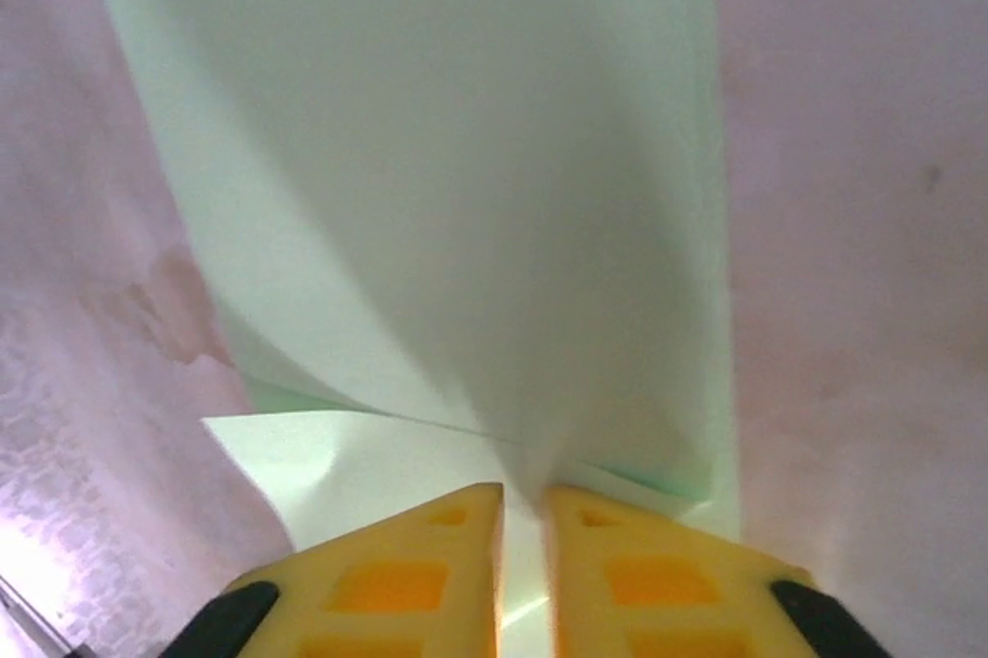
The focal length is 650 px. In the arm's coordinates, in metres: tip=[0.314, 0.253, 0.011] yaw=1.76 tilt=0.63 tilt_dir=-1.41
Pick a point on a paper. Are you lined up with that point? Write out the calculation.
Paper: at (443, 167)
Where the gripper would land if lowered vertically: (537, 506)
Gap right in the picture ≈ -0.014 m
Gap up in the picture ≈ 0.050 m
Picture right, in the arm's axes = (cos(yaw), sin(yaw)) = (cos(1.76), sin(1.76)) = (-0.188, 0.982)
Picture up, in the arm's axes = (-sin(yaw), cos(yaw)) = (-0.982, -0.188)
Move = gap right × picture right + gap up × picture up = -0.014 × (-0.188, 0.982) + 0.050 × (-0.982, -0.188) = (-0.046, -0.023) m
Goal = tip + move = (0.314, 0.253) + (-0.046, -0.023) = (0.268, 0.230) m
Distance to move = √((-0.046)² + (-0.023)²) = 0.051 m
Lined up (within 0.02 m)? 0.051 ≥ 0.02, so no
